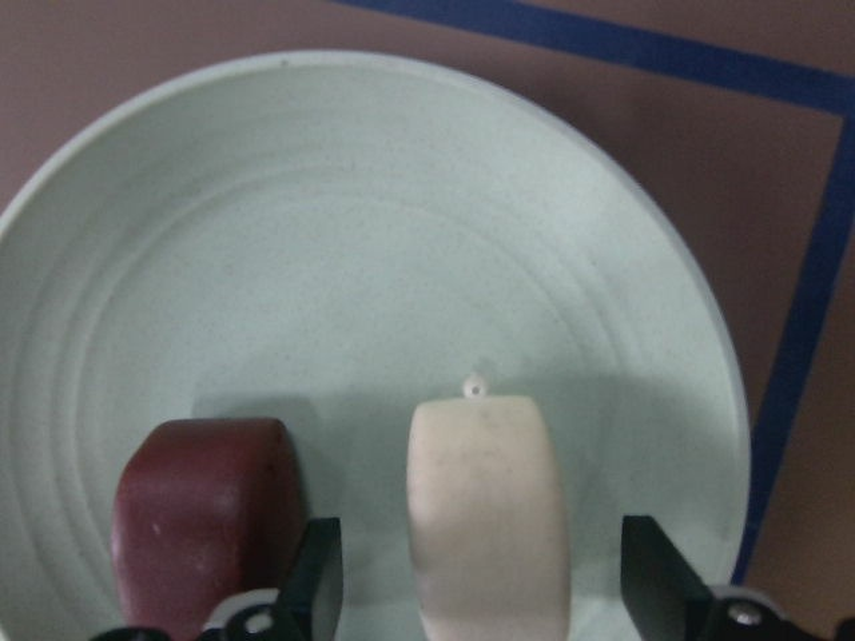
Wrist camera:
left or right the pale green plate at <333, 242> - Left
the dark reddish-brown bun at <209, 514> distance (gripper tips) - 6.7cm
tool-frame up/down offset to the cream-white bun at <488, 521> - 1.7cm up
the pale green plate at <333, 242> up/down offset (gripper frame) - 7.8cm up
